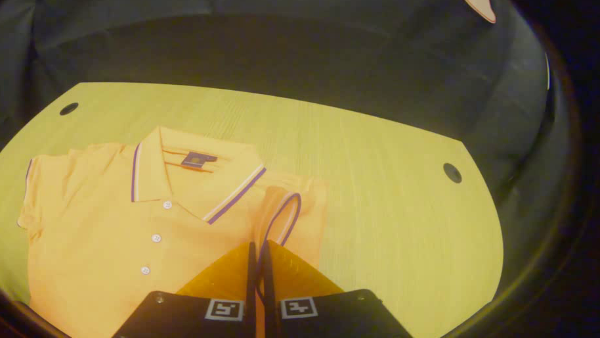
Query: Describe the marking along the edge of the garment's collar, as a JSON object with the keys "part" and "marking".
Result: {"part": "collar", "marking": "dark and white stripes"}
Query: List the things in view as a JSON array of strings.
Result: ["polo shirt", "table", "gripper", "dark cloth backdrop"]
Query: what depth is the table at (394, 201) at
(Unit: cm) No need to be exact. Number only.
Result: 26
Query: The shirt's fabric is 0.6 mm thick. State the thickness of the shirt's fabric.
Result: 0.6 mm
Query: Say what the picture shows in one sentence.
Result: A gripper with two black-and-white square markers is over an orange polo shirt lying on a light wooden table, with dark cloth behind it.
